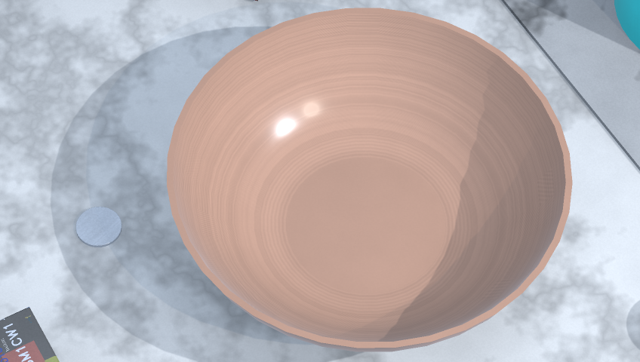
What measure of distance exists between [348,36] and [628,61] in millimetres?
145

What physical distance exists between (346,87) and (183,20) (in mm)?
99

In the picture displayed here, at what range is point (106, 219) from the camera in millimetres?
987

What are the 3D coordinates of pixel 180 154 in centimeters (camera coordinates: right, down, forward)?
(-6.3, -1.2, 95.5)

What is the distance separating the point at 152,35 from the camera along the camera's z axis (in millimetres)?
1048

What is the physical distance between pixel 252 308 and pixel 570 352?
0.503ft

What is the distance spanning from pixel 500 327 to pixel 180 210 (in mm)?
157

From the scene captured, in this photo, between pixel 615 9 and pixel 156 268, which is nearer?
pixel 156 268

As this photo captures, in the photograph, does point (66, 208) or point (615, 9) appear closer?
point (66, 208)

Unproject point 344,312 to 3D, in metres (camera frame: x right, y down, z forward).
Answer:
(0.011, 0.060, 0.958)

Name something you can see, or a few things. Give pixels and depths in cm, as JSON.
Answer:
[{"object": "bowl", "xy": [369, 179], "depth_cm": 99.9}]

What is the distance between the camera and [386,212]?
989 millimetres

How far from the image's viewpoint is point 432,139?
100.6 cm

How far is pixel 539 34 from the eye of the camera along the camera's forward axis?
1.049m

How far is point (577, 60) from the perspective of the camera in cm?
104.1

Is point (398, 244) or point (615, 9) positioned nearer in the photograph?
point (398, 244)

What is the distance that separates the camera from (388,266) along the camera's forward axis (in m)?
0.973

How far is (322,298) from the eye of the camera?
3.157 feet
